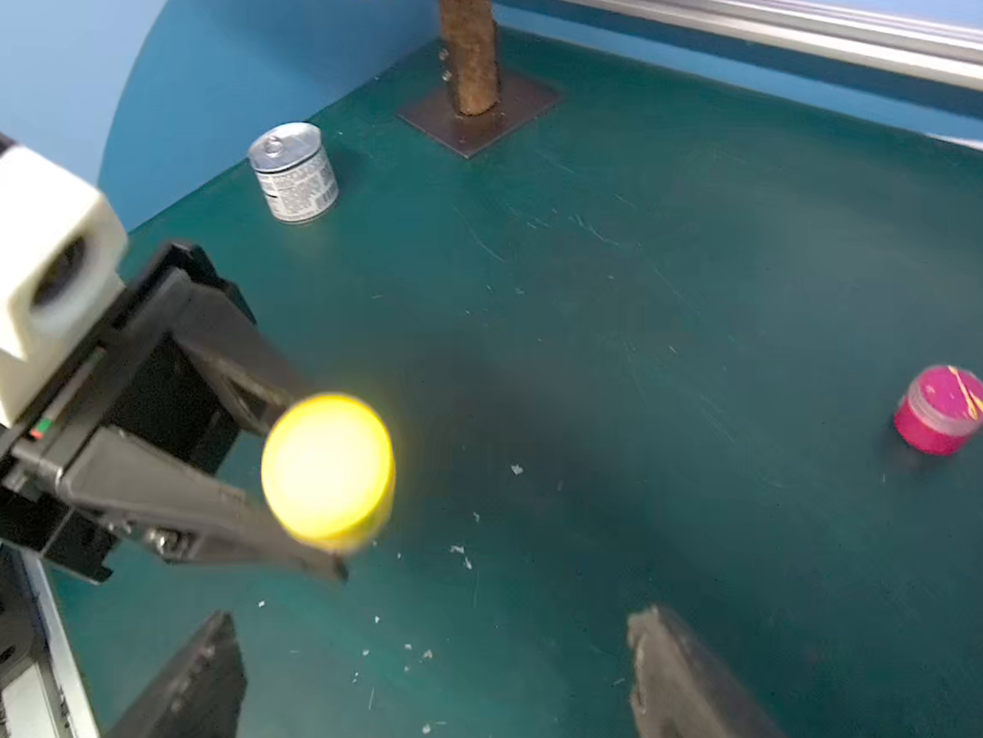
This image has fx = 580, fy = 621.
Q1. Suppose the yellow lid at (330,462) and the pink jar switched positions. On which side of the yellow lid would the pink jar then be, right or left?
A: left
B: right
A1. A

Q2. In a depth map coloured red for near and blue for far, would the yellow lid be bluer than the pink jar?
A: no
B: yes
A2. A

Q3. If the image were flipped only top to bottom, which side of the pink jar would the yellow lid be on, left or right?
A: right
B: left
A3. B

